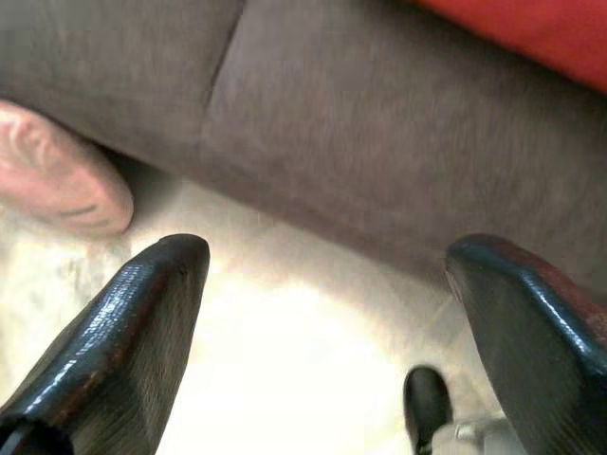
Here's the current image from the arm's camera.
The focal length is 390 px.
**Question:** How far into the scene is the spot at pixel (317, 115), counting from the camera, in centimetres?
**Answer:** 29.7 cm

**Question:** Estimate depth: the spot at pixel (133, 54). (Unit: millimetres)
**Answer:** 367 mm

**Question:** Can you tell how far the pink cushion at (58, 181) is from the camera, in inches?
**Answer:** 23.3 in

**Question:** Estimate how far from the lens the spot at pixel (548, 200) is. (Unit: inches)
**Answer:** 9.6 in

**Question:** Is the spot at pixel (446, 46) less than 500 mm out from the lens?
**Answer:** yes

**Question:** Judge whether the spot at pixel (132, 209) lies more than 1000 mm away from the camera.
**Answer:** no

